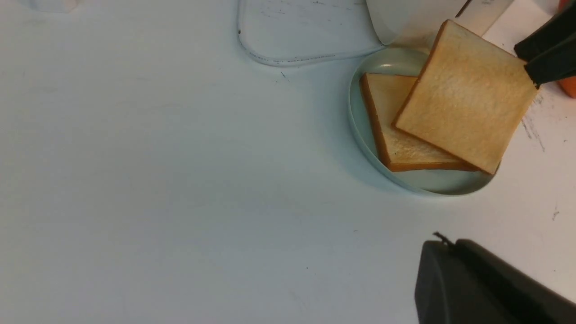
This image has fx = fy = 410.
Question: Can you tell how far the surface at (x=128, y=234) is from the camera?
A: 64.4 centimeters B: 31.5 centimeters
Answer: B

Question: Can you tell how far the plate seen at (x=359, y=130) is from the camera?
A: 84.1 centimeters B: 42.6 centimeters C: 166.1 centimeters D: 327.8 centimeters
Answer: B

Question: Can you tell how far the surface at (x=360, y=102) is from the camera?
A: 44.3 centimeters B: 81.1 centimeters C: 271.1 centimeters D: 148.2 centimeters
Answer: A

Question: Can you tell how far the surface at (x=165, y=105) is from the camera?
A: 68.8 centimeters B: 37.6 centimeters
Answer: B

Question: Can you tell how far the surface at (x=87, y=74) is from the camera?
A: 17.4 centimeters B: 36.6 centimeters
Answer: B

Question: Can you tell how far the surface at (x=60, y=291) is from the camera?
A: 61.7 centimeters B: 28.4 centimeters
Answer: B

